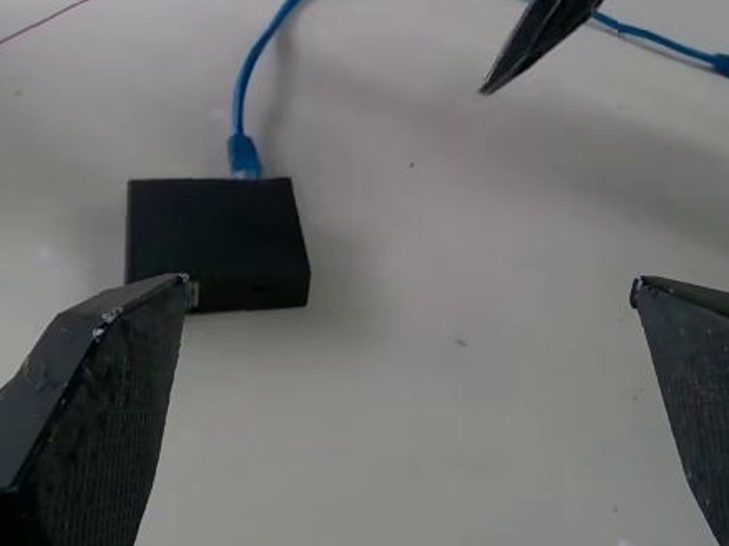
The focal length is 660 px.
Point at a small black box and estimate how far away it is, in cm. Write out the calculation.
Pixel: (228, 233)
Opposite edges: (126, 246), (304, 244)
Span in the image = sqrt((304 - 126)^2 + (246 - 244)^2) = 178 px
Physical span: about 5.4 cm
Depth = focal length * physical span / span in the image = 660 * 5.4 / 178 = 20.0 cm
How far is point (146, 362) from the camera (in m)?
0.084
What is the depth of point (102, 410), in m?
0.070
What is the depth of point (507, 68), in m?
0.211
